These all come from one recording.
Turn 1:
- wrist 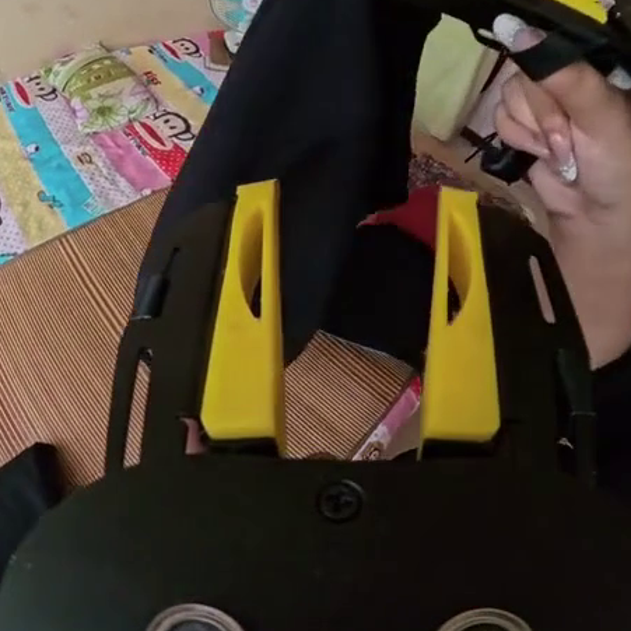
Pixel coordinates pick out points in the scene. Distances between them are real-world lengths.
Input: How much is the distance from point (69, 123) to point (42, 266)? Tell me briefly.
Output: Around 65.2 cm.
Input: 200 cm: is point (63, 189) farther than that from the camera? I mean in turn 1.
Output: no
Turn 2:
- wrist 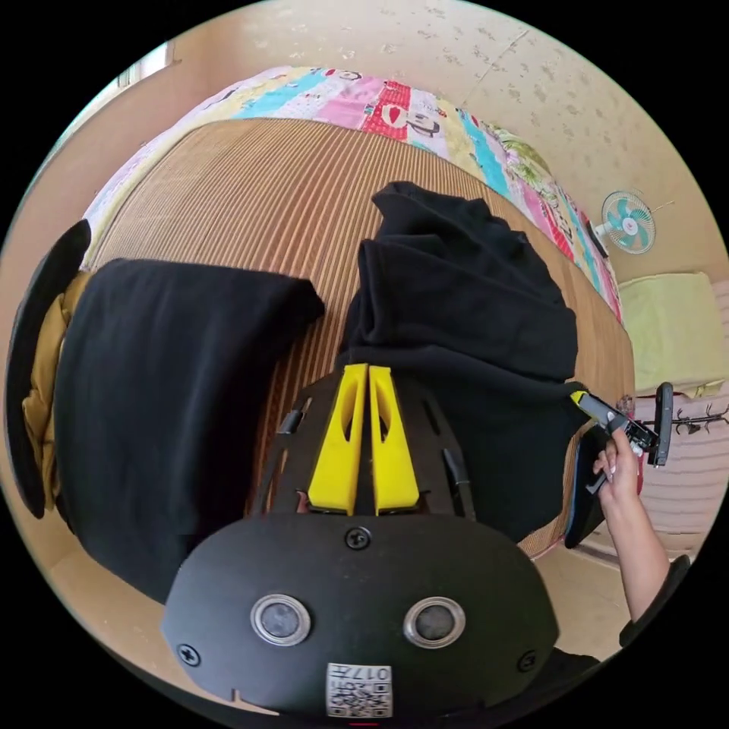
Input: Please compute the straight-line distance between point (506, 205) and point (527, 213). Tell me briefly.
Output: Approximately 13.8 cm.
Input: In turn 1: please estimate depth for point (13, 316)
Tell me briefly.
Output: Approximately 85.5 cm.
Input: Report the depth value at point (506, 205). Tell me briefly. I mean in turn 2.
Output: Close to 43.7 cm.
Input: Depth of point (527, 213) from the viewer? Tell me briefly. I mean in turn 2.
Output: Roughly 47.7 cm from the viewpoint.
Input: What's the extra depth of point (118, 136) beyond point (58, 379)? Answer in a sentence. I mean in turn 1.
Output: My estimate is 40.3 cm.
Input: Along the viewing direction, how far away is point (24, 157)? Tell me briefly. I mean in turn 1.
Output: Roughly 108.7 cm.
